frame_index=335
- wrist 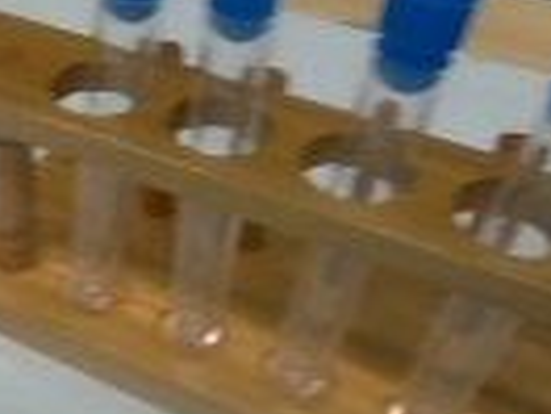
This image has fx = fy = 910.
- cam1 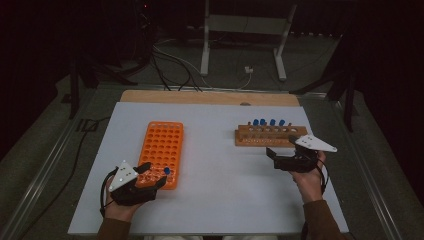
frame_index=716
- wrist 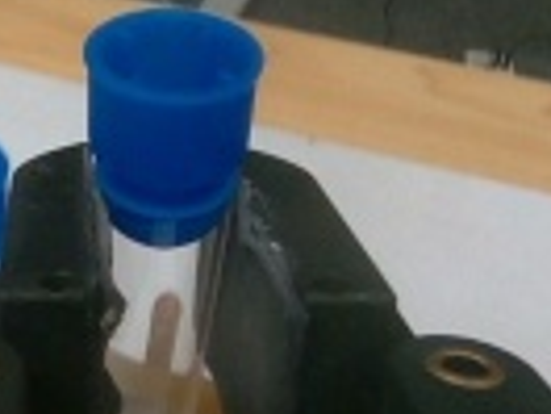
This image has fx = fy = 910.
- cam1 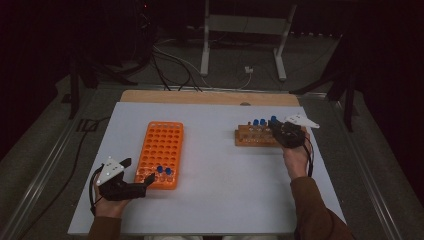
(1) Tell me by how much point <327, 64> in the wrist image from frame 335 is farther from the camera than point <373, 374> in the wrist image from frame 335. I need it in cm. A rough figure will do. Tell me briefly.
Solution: About 13 cm.
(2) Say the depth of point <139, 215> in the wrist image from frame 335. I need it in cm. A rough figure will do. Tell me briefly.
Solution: That's 27 cm.
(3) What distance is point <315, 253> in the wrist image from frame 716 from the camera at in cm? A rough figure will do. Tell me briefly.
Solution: It's about 8 cm away.
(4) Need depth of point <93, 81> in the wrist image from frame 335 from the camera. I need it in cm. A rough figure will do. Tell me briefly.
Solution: I'd estimate 20 cm.
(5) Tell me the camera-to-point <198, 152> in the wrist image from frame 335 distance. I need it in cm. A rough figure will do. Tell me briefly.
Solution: About 19 cm from the camera.
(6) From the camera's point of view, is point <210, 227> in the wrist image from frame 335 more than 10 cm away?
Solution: Yes
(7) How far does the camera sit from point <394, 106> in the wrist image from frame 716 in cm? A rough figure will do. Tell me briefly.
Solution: Roughly 38 cm from the viewpoint.
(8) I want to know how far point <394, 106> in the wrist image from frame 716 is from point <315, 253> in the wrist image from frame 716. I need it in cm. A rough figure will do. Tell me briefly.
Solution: Roughly 31 cm.
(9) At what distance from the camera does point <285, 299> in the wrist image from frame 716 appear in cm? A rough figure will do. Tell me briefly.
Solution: The depth is 8 cm.
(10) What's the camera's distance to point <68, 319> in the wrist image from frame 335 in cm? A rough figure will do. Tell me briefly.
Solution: 24 cm, roughly.
